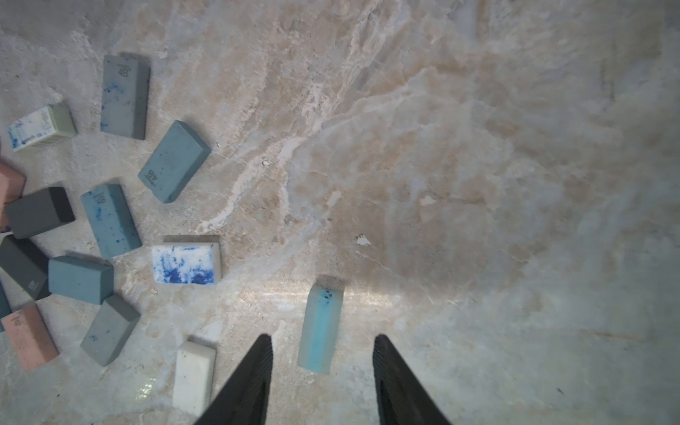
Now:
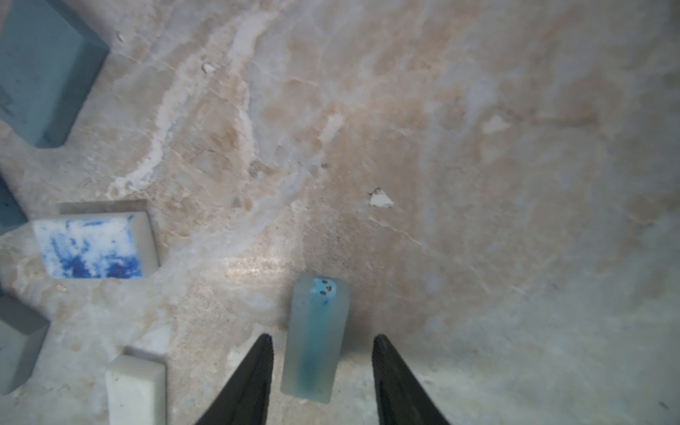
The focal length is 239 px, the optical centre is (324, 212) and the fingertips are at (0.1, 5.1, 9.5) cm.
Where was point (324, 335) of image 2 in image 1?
[326, 326]
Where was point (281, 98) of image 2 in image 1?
[305, 181]
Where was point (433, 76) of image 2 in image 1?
[391, 173]
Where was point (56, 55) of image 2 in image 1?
[186, 156]
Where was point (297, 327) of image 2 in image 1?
[309, 320]
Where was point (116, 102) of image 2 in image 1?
[210, 178]
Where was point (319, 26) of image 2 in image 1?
[328, 145]
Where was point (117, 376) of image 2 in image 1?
[185, 354]
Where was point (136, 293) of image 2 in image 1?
[203, 296]
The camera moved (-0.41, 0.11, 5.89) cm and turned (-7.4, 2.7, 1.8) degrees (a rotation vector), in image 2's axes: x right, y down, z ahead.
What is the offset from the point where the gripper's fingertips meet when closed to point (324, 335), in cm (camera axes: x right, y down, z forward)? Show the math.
Match in image 1: (326, 326)
Lens distortion: small
Without the rotation = (326, 326) rotated by (7.4, -2.7, -1.8) degrees = (318, 290)
Shift in y = 290 - 335 = -45 px
Pixels from centre = 290 - 212 = 78 px
Depth = (focal length × move down - pixels from centre × move ahead) / shift = (239 × 0.11 - 78 × 5.89) / (-45) = (26.29 - 459.42) / (-45) = -433.13 / (-45) = 9.6 cm
Right of the camera ≈ 0.0 cm
Down from the camera ≈ 4.6 cm
Offset = (right, down, depth) - fingertips = (0.0, 4.6, 9.6) - (0.1, 5.1, 9.5) = (-0.1, -0.5, 0.1) cm
Between the fingers? yes
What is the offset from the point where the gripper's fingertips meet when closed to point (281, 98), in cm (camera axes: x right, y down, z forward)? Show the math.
Match in image 1: (305, 181)
Lens distortion: small
Without the rotation = (305, 181) rotated by (7.4, -2.7, -1.8) degrees = (291, 149)
Shift in y = 149 - 98 = 51 px
Pixels from centre = 149 - 212 = -63 px
Depth = (focal length × move down - pixels from centre × move ahead) / shift = (239 × 0.11 - (-63) × 5.89) / 51 = (26.29 - (-371.07)) / 51 = 397.36 / 51 = 7.8 cm
Right of the camera ≈ -1.4 cm
Down from the camera ≈ -3.5 cm
Offset = (right, down, depth) - fingertips = (-1.4, -3.5, 7.8) - (0.1, 5.1, 9.5) = (-1.5, -8.6, -1.7) cm
Between the fingers? no
